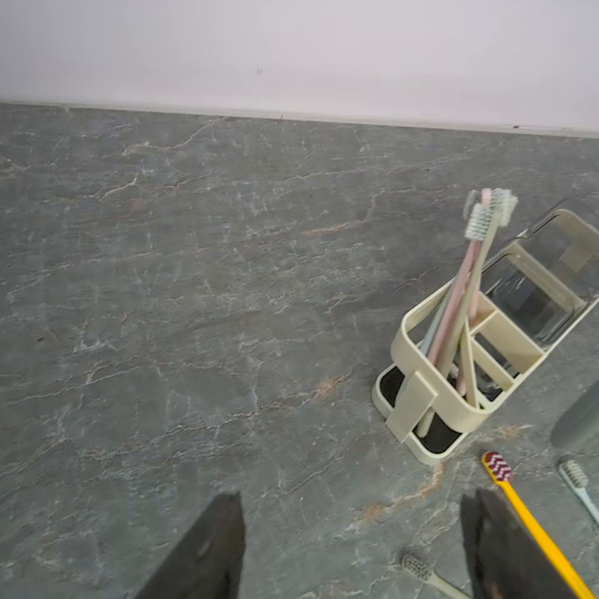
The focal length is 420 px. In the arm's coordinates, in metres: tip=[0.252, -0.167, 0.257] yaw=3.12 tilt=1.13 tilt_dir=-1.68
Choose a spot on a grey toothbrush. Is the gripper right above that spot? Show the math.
Grey toothbrush: at (574, 476)
Where the gripper would land: (289, 589)
Gap right in the image ≈ 0.226 m
Gap up in the image ≈ 0.070 m
Image right, in the arm's axes = (cos(yaw), sin(yaw)) = (cos(3.12), sin(3.12)) = (-1.000, 0.022)
Image up, in the arm's axes = (-sin(yaw), cos(yaw)) = (-0.022, -1.000)
Move = gap right · image right + gap up · image up = 0.226 · (-1.000, 0.022) + 0.070 · (-0.022, -1.000) = (-0.228, -0.065) m
Target = tip + move = (0.252, -0.167) + (-0.228, -0.065) = (0.024, -0.232) m
Distance to move = √((-0.228)² + (-0.065)²) = 0.237 m
Lined up (within 0.02 m)? 0.237 ≥ 0.02, so no
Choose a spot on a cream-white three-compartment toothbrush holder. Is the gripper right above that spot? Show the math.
Cream-white three-compartment toothbrush holder: at (553, 272)
Where the gripper would land: (289, 589)
Gap right in the image ≈ 0.197 m
Gap up in the image ≈ 0.196 m
Image right, in the arm's axes = (cos(yaw), sin(yaw)) = (cos(3.12), sin(3.12)) = (-1.000, 0.022)
Image up, in the arm's axes = (-sin(yaw), cos(yaw)) = (-0.022, -1.000)
Move = gap right · image right + gap up · image up = 0.197 · (-1.000, 0.022) + 0.196 · (-0.022, -1.000) = (-0.201, -0.192) m
Target = tip + move = (0.252, -0.167) + (-0.201, -0.192) = (0.051, -0.359) m
Distance to move = √((-0.201)² + (-0.192)²) = 0.278 m
Lined up (within 0.02 m)? 0.278 ≥ 0.02, so no
